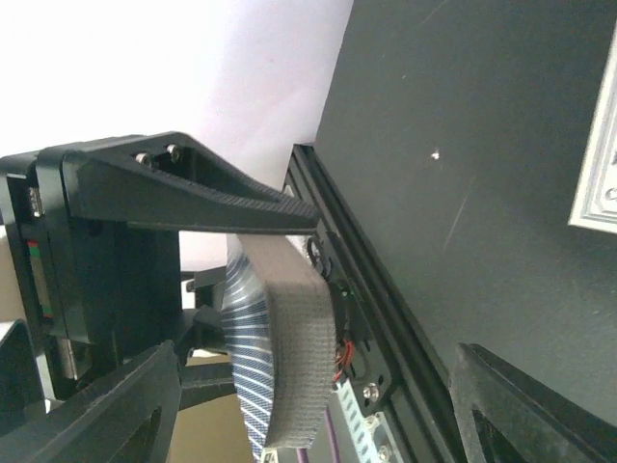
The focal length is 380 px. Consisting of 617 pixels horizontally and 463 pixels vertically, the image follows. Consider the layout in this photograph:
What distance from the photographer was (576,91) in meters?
0.183

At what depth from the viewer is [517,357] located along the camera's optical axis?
208mm

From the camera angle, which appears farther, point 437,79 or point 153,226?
point 437,79

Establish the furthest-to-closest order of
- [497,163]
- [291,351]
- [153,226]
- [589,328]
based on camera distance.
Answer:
[497,163]
[589,328]
[153,226]
[291,351]

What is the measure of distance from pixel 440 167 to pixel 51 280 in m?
0.247

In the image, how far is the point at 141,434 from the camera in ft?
0.262

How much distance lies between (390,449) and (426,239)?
0.178 m

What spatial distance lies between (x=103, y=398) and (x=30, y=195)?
0.092 m

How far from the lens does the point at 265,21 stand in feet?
1.598

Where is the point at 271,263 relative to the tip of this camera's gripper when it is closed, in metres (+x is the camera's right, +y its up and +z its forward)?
(-0.012, 0.025, 0.011)

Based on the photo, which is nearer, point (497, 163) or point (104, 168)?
point (104, 168)

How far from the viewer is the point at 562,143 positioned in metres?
0.189

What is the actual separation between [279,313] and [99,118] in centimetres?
52.8

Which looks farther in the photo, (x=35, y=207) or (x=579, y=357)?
(x=579, y=357)

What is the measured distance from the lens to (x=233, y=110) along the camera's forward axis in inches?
21.68

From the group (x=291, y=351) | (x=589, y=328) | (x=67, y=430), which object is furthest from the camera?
(x=589, y=328)

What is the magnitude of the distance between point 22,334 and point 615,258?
22.9 centimetres

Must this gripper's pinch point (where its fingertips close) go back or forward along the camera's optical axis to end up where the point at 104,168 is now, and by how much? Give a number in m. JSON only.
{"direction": "forward", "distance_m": 0.018}

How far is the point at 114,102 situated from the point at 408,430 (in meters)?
0.517

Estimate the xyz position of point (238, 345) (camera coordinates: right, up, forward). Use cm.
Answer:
(-2.3, -3.9, 13.0)

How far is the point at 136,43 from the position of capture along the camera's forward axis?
467 millimetres

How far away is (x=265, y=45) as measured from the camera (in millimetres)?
506

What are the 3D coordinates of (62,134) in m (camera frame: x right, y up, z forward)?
(-0.334, 0.135, 0.514)

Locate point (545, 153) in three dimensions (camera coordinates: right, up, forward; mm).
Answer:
(128, 42, 198)

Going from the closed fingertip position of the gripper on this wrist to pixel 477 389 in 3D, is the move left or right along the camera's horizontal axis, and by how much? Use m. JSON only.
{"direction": "right", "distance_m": 0.034}

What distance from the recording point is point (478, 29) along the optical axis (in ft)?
0.807

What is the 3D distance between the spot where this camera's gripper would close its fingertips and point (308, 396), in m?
0.016
